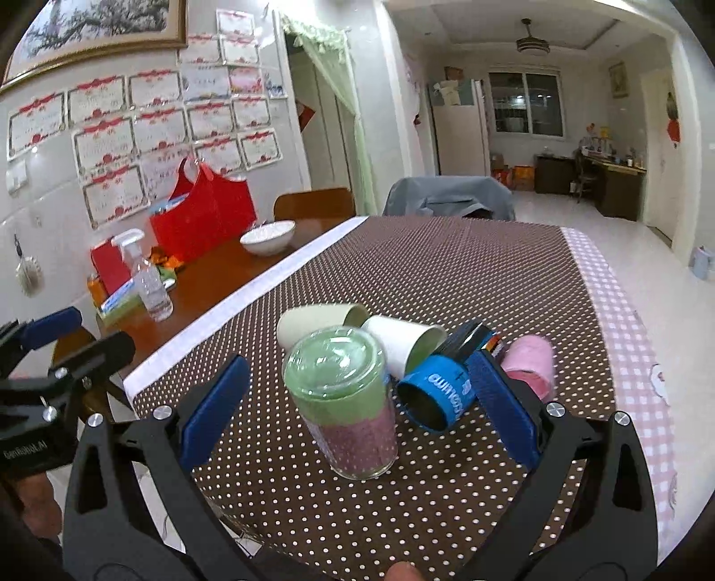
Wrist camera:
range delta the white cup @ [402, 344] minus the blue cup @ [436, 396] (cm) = 5.9
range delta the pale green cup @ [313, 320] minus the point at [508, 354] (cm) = 7.4
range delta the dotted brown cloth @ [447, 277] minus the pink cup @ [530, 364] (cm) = 27.6
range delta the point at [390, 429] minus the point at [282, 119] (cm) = -122.3
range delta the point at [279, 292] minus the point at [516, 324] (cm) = 19.3
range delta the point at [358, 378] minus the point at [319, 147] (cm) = -216.9
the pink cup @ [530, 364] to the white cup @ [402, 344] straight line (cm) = 12.5
